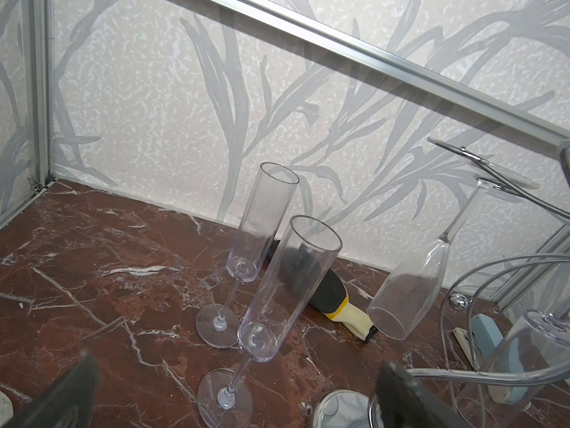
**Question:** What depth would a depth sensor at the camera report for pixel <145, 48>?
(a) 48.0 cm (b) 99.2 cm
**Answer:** (a) 48.0 cm

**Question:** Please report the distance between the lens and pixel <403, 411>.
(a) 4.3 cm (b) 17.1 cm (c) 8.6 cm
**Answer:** (c) 8.6 cm

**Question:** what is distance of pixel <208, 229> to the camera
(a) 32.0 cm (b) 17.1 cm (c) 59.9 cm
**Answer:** (c) 59.9 cm

